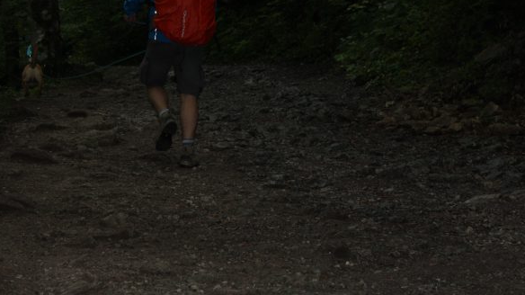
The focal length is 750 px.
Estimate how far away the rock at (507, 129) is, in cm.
866.4
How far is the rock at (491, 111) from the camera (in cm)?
935.2
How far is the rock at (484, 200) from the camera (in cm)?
630.9
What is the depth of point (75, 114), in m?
11.254
